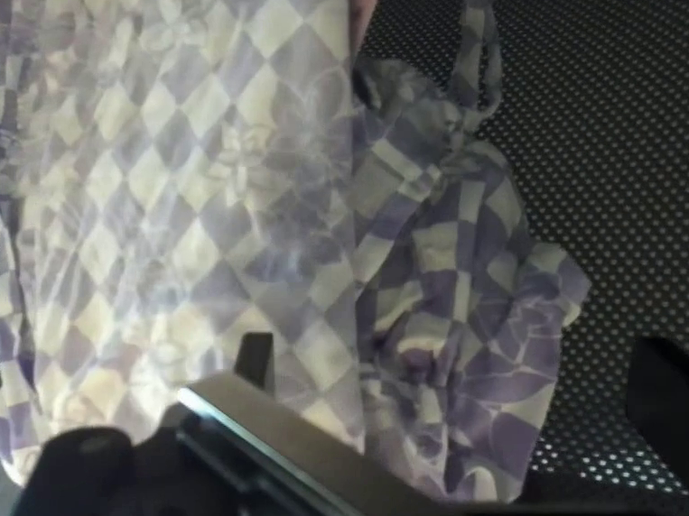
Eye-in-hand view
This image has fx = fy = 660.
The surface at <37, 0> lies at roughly 26cm from the camera.
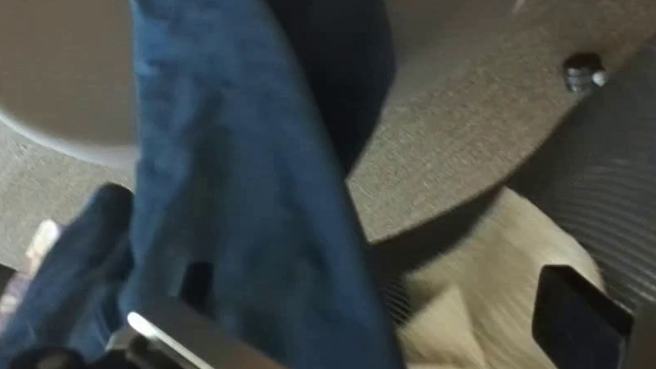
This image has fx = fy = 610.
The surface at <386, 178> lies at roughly 134cm from the camera.
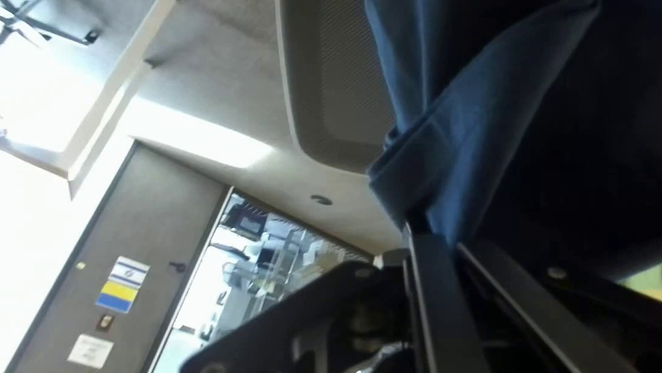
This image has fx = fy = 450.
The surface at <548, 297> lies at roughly 10cm from the camera.
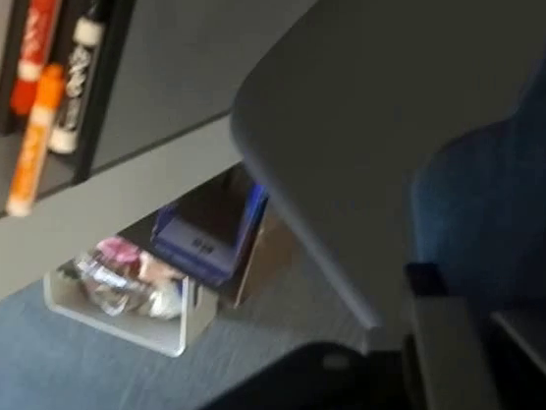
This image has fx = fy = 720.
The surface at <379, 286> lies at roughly 60cm from the camera.
